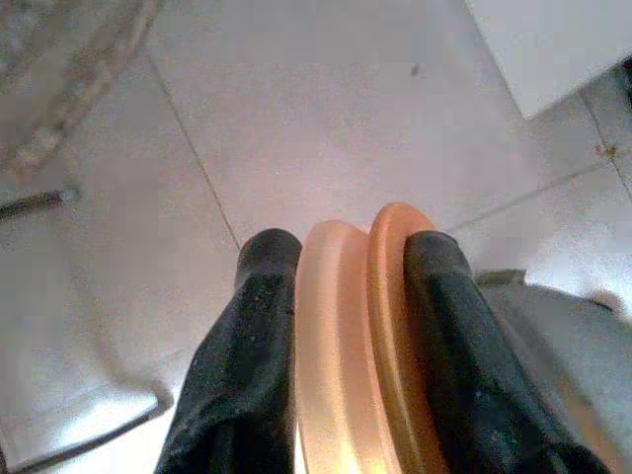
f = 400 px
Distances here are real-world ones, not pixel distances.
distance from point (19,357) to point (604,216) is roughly 107.5 cm
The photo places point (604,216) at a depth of 59.7 cm.
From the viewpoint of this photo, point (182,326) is 70.6 cm away.
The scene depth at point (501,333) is 6.5 cm.
